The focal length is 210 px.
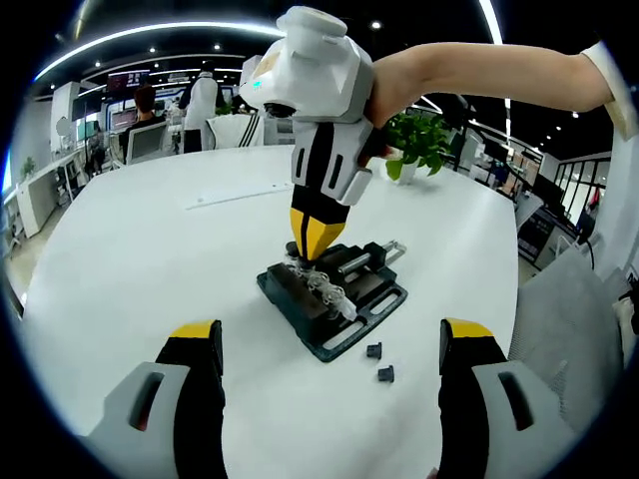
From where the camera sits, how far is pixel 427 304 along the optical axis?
10.17 inches

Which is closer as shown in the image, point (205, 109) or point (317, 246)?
point (317, 246)

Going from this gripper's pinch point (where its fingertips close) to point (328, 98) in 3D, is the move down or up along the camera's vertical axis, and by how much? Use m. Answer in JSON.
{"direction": "up", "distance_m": 0.138}

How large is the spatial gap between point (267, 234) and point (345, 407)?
11.26 inches

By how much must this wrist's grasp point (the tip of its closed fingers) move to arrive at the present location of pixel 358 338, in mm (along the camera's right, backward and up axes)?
(30, -85, -54)

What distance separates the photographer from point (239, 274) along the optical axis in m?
0.258

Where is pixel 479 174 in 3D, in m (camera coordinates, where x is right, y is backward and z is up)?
(3.742, -4.047, 1.406)

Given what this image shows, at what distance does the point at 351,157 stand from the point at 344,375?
0.625 feet

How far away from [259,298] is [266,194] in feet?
1.057

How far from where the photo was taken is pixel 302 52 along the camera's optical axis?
8.6 centimetres

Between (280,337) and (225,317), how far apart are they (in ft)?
0.212

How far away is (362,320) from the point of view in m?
0.224

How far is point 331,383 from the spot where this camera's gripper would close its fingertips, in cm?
9.0

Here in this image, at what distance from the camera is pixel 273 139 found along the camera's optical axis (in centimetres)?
109.4

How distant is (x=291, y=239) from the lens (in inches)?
13.60

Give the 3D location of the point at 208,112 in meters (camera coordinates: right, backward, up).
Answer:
(-1.128, -1.549, 1.138)

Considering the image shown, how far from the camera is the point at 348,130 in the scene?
142 mm

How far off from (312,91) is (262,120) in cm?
109.6

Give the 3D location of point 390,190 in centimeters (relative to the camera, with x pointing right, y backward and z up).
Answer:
(21.5, -67.7, 13.9)

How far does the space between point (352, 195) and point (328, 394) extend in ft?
0.570

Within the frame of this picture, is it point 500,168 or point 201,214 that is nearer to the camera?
point 201,214

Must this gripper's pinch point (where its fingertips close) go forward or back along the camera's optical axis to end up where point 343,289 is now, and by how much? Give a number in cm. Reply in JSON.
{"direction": "forward", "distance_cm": 9.1}

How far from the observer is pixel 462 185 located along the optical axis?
1.079 meters

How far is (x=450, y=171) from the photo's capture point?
58.09 inches

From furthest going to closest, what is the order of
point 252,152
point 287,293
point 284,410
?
1. point 252,152
2. point 287,293
3. point 284,410

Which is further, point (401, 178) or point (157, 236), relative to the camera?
point (401, 178)

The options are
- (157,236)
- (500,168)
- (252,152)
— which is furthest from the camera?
(500,168)
